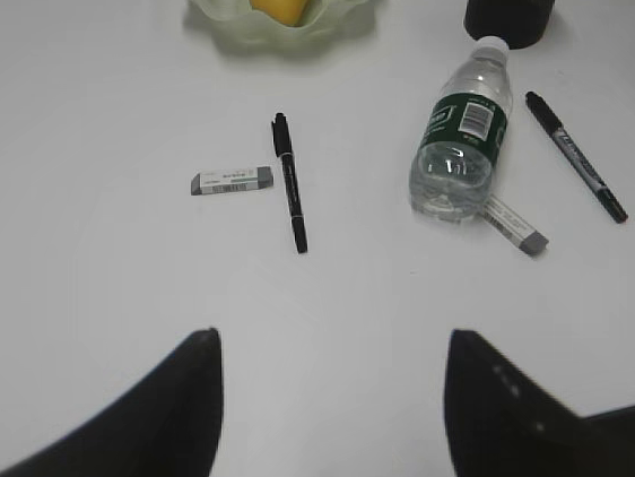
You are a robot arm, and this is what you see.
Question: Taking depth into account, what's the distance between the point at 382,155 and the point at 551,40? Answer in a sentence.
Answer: As the crow flies, the point at 382,155 to the point at 551,40 is 22cm.

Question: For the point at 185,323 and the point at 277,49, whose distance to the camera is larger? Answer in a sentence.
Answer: Comparing the point at 277,49 and the point at 185,323, the more distant object is the point at 277,49.

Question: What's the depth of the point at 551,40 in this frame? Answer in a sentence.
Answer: The distance from the camera to the point at 551,40 is 53cm.

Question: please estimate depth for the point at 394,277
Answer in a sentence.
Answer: Along the camera's viewing axis, the point at 394,277 is 39cm out.

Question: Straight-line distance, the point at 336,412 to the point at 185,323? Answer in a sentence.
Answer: As the crow flies, the point at 336,412 to the point at 185,323 is 12cm.

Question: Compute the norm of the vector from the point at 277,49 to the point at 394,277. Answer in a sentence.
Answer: The direct distance between the point at 277,49 and the point at 394,277 works out to 28cm.

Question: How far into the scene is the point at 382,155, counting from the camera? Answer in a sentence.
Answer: The depth of the point at 382,155 is 46cm.

